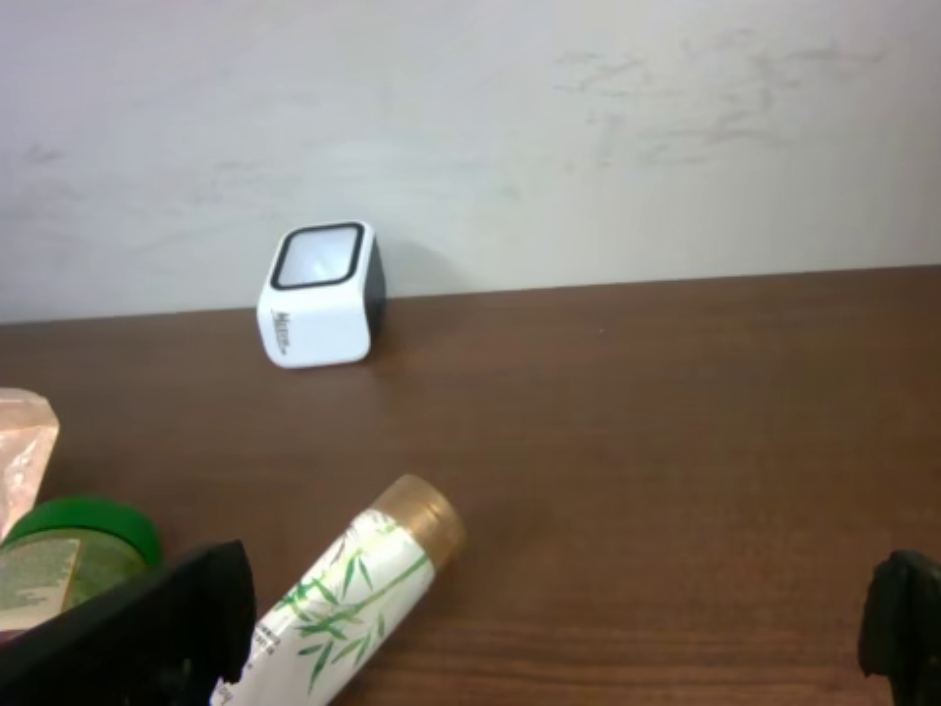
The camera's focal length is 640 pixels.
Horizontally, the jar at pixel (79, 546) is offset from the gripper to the left.
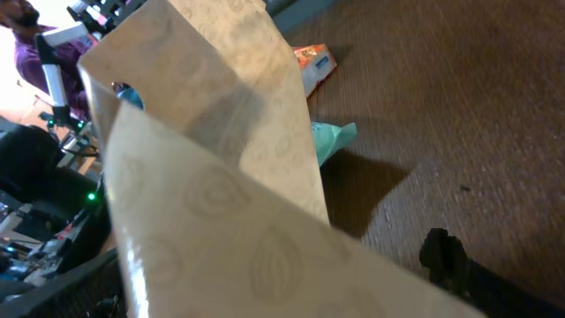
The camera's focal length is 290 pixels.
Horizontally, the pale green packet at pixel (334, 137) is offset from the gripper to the right.
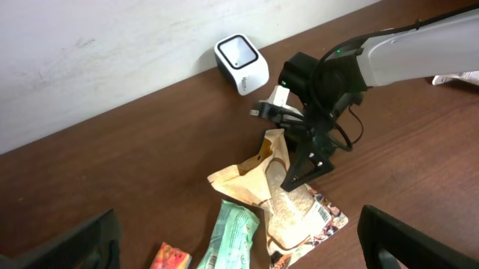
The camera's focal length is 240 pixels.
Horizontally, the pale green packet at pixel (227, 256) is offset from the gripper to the left.
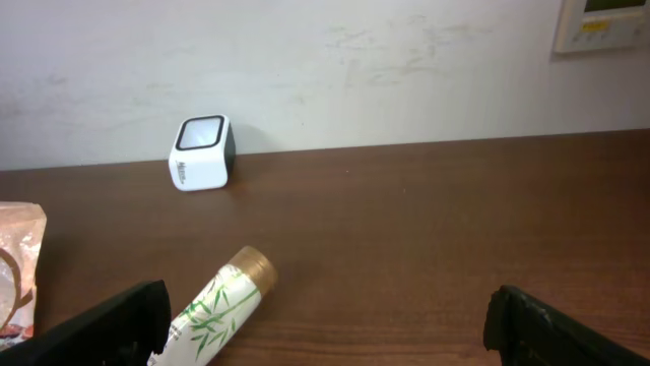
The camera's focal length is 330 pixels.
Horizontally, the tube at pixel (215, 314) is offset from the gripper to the left.
